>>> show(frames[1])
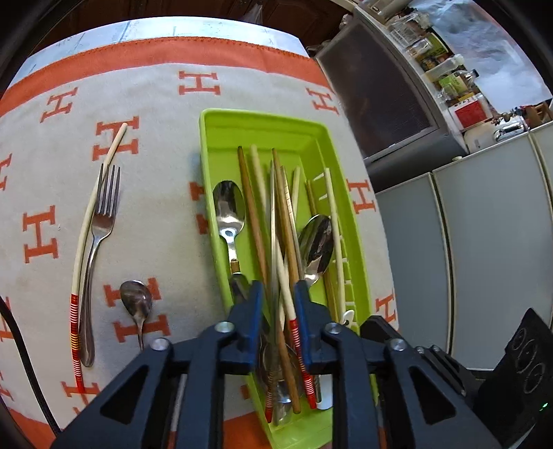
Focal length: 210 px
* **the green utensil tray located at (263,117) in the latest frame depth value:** 15.4 centimetres
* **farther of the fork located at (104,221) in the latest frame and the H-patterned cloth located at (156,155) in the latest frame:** The H-patterned cloth
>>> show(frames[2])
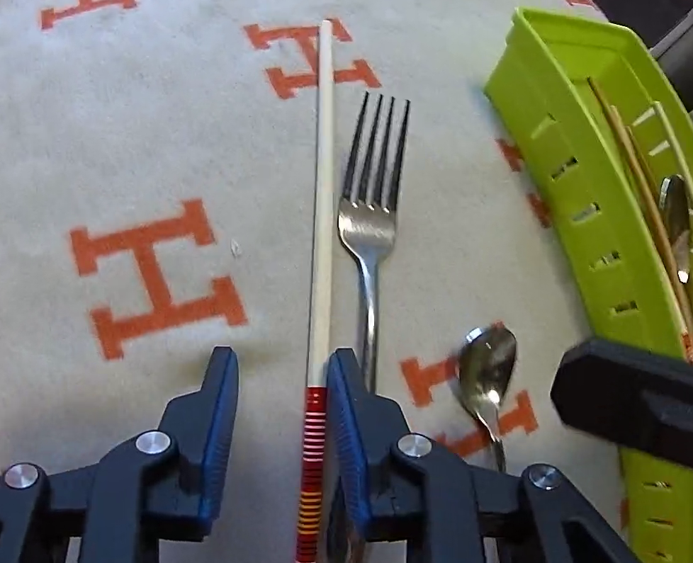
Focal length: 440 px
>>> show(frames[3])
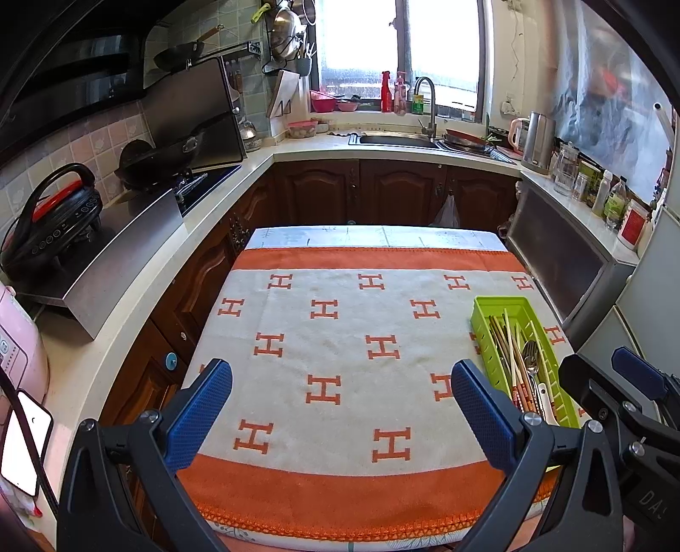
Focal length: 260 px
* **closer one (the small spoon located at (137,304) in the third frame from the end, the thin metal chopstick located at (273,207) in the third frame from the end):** The small spoon
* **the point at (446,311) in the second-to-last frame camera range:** 15.2 centimetres
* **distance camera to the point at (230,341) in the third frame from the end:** 7.3 centimetres
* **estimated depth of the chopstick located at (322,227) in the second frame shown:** 14.6 centimetres
